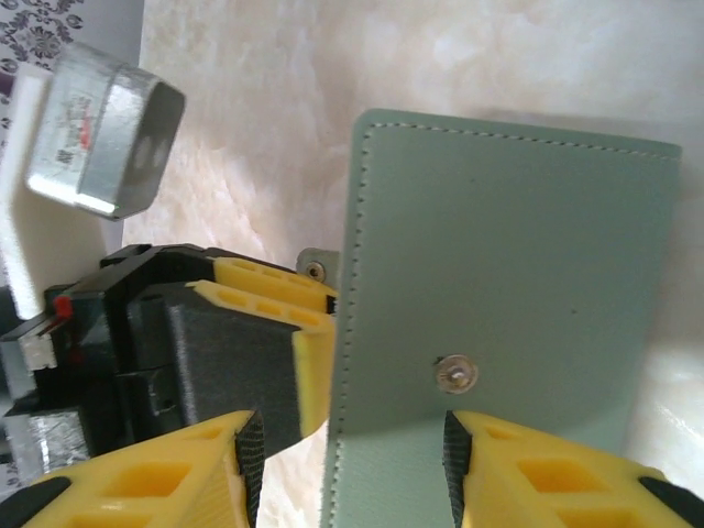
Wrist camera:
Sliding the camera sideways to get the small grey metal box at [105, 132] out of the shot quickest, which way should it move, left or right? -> right
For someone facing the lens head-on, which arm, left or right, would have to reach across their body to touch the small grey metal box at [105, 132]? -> left
